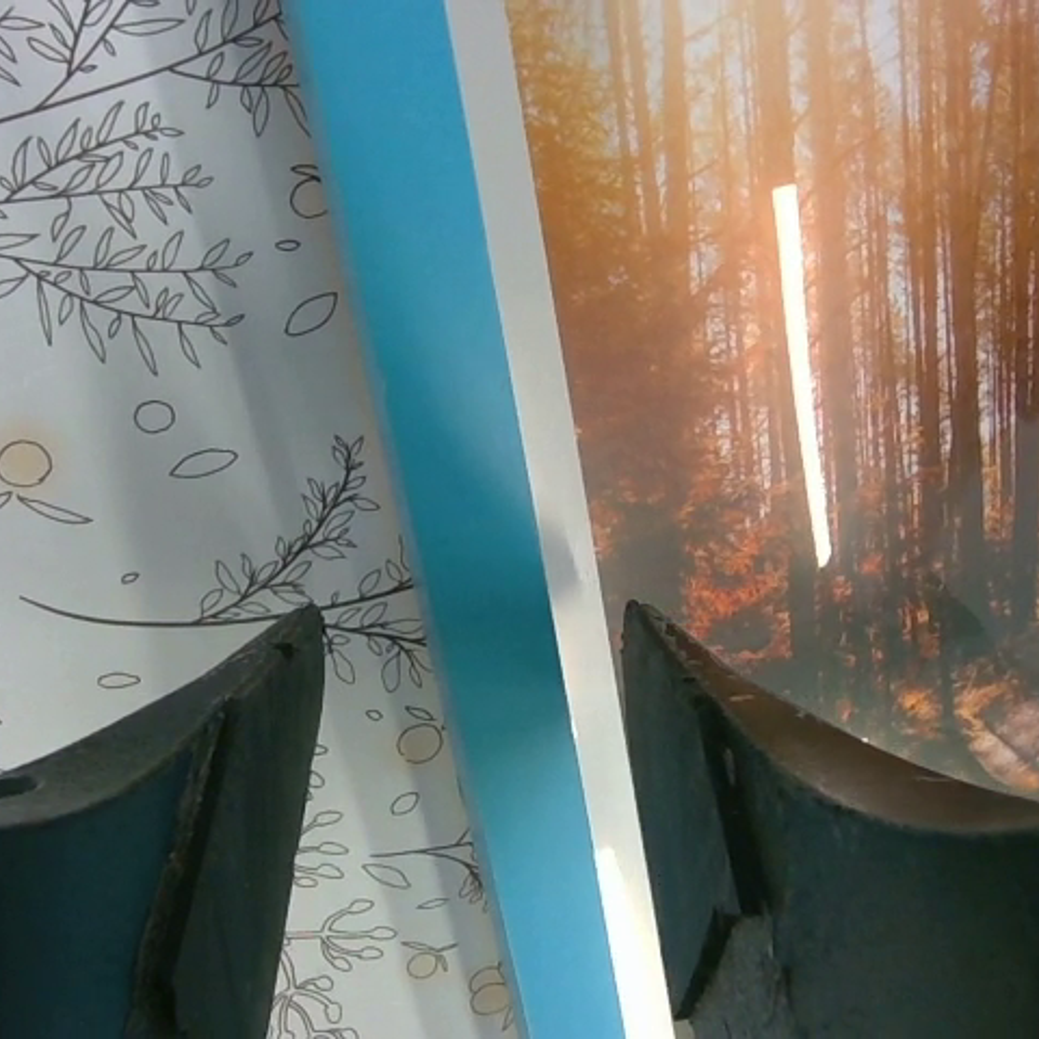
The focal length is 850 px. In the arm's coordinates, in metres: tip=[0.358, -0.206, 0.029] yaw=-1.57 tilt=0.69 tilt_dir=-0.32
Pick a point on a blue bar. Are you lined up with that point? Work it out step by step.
Blue bar: pixel (379, 63)
Spot straight below the gripper: (471, 634)
Gap right in the image ~ -0.016 m
Gap up in the image ~ 0.087 m
Image right, in the arm's axes = (cos(yaw), sin(yaw)) = (cos(-1.57), sin(-1.57)) = (0.001, -1.000)
Image up, in the arm's axes = (-sin(yaw), cos(yaw)) = (1.000, 0.001)
Move = gap right * image right + gap up * image up = -0.016 * (0.001, -1.000) + 0.087 * (1.000, 0.001) = (0.087, 0.016) m
Goal = tip + move = (0.358, -0.206) + (0.087, 0.016) = (0.445, -0.190) m
Distance to move = sqrt(0.087**2 + 0.016**2) = 0.088 m
Lined up (within 0.02 m)? 0.088 >= 0.02, so no
